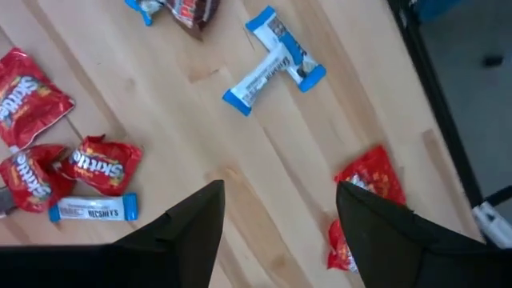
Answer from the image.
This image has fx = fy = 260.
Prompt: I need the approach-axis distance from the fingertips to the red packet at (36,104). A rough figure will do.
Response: ~162 mm

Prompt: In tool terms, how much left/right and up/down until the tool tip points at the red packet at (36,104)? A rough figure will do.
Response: left: 236 mm, up: 7 mm

